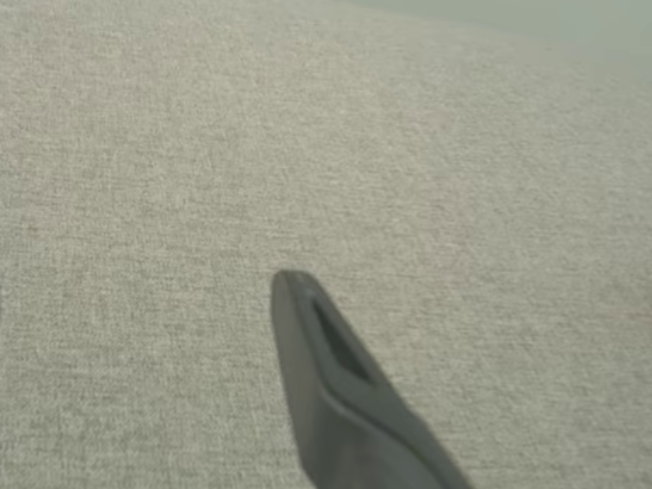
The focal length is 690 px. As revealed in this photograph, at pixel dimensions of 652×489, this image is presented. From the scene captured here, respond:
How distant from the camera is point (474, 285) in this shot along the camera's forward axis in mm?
246

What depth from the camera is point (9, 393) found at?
0.151 m

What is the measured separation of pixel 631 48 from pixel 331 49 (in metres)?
0.721

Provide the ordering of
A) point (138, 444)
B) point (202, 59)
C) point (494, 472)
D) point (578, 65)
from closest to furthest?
point (138, 444), point (494, 472), point (202, 59), point (578, 65)

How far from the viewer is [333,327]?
9.4 cm

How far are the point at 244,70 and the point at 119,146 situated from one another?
0.302 feet

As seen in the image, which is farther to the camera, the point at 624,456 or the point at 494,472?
the point at 624,456

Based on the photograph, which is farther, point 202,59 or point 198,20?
point 198,20

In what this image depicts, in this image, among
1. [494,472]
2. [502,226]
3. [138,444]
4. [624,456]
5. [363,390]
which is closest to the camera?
[363,390]

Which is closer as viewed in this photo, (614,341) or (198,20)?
(614,341)

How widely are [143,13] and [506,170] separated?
0.178 meters

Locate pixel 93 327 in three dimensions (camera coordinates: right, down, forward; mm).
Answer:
(-60, 22, 174)

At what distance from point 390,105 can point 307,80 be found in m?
0.038

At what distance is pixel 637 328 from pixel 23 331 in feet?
0.661

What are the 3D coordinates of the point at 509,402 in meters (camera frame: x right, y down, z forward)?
(0.049, 0.045, 0.214)

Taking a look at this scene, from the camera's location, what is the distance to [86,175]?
0.214 metres

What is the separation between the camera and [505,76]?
0.407 meters

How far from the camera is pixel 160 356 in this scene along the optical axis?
0.176 m

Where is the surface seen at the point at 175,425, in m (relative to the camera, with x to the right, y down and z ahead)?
(-0.036, 0.045, 0.165)

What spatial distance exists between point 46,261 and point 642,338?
19.5cm

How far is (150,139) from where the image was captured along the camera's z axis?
24.1 centimetres

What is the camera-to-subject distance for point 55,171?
0.210 meters

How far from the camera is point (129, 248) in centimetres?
19.8
